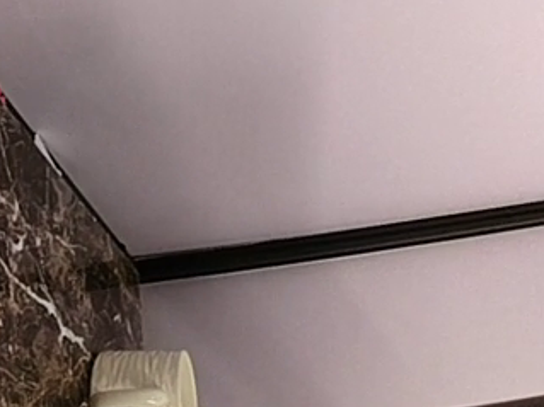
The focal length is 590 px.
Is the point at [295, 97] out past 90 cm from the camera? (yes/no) No
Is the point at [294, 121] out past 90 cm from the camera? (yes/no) No
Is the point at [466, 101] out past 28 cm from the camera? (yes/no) Yes
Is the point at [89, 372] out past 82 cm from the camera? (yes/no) No
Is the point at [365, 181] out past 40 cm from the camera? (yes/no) Yes
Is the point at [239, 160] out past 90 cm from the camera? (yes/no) No
